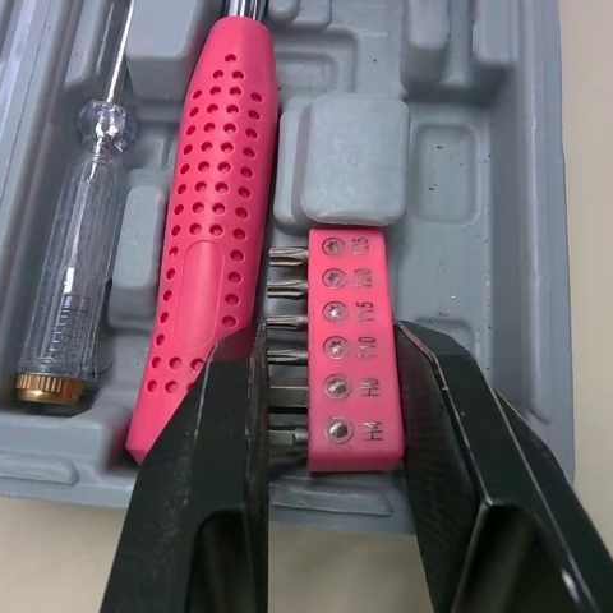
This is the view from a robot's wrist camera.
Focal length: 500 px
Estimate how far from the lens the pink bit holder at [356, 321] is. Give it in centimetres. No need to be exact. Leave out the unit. 10
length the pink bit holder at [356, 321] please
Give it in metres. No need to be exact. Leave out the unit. 0.05
